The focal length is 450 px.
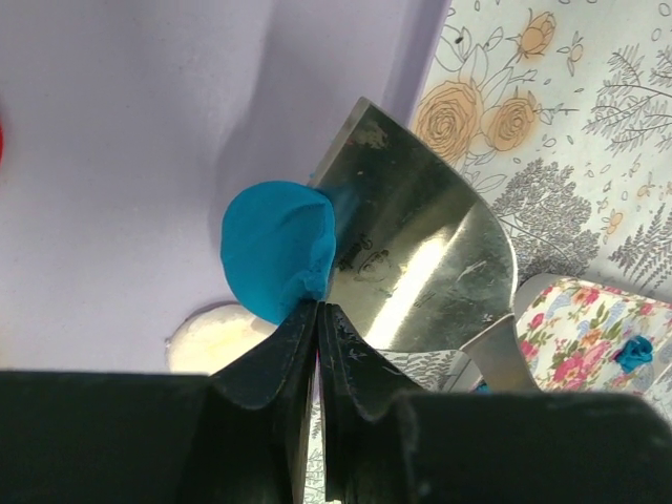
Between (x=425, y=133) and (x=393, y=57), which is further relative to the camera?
(x=425, y=133)

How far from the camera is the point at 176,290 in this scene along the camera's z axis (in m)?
0.18

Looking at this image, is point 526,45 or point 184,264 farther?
point 526,45

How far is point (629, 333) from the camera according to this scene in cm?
41.0

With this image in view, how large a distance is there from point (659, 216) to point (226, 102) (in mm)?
329

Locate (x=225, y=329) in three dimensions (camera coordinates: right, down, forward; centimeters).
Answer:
(-4.9, 3.4, 19.6)

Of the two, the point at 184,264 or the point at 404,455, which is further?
the point at 184,264

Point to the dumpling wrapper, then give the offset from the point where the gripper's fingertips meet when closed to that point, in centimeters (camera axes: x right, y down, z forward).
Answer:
(271, 247), offset (-1.2, -2.2, -1.0)

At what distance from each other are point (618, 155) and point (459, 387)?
18.0 cm

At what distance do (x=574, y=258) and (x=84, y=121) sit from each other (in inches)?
11.87

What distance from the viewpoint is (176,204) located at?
163mm

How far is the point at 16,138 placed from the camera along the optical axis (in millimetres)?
130

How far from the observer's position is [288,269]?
140 mm

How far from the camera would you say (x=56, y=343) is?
0.17 metres

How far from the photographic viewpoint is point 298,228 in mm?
136

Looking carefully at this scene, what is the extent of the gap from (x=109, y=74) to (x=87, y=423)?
0.13 metres

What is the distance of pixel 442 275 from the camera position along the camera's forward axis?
141 mm

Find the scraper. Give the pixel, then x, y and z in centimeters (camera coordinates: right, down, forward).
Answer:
(423, 247), at (2.6, -0.1, 13.6)

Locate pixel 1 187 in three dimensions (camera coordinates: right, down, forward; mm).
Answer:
(-104, -20, 135)
